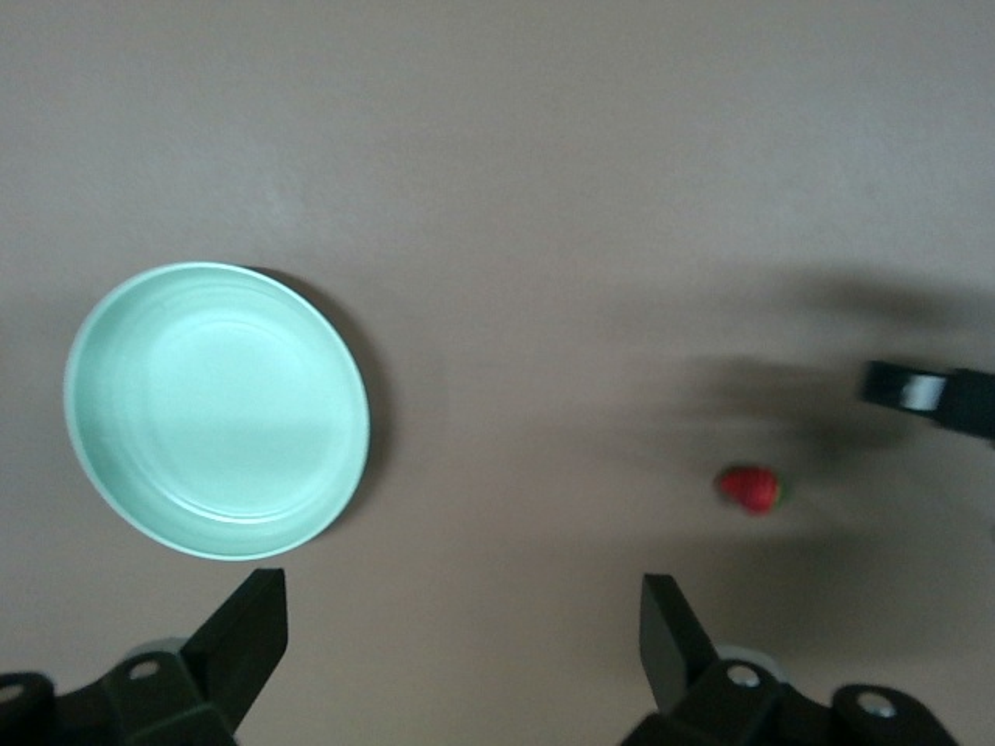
Q: What lateral correction lines the TCP up with the plate at pixel <216, 409>? Report lengths in inches.
A: left 7.3 in
Q: Along the gripper's pointing direction, would the plate at pixel <216, 409> lie beyond a 20 in advance?
A: nope
Q: you need to point at the plate at pixel <216, 409> - up or down in your camera picture?
A: up
